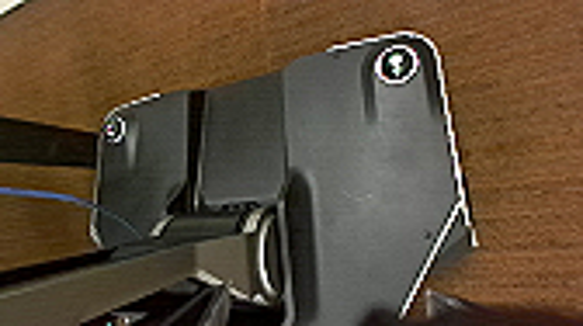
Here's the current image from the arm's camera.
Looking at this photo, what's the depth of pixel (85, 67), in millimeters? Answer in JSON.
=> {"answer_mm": 1002}
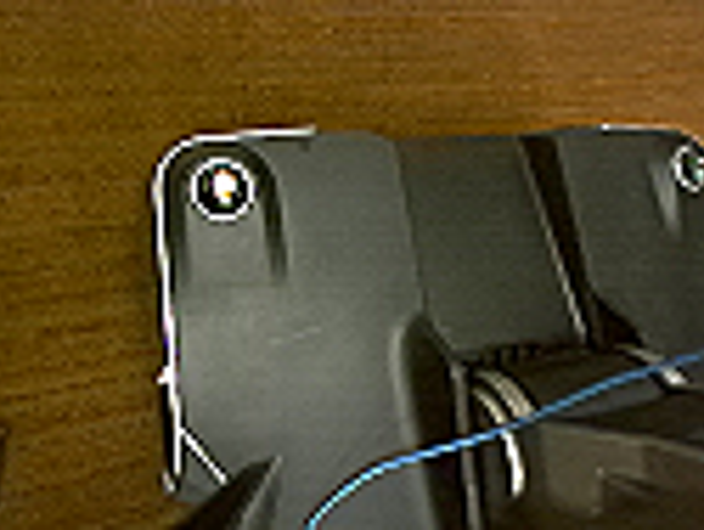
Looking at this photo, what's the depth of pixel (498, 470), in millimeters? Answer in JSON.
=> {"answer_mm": 397}
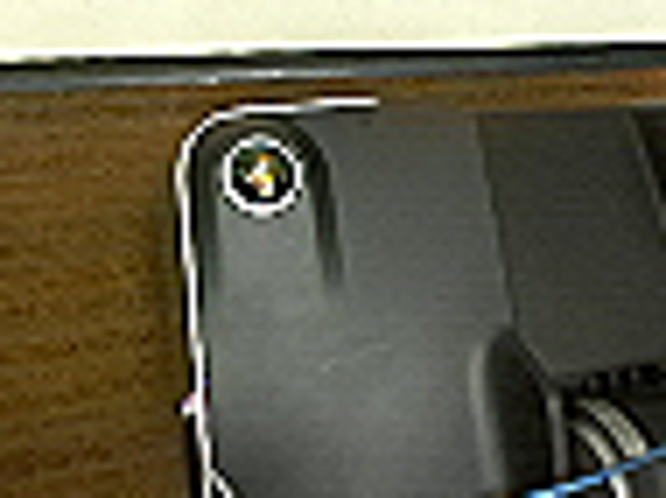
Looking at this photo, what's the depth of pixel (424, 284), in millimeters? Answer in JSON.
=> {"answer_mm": 457}
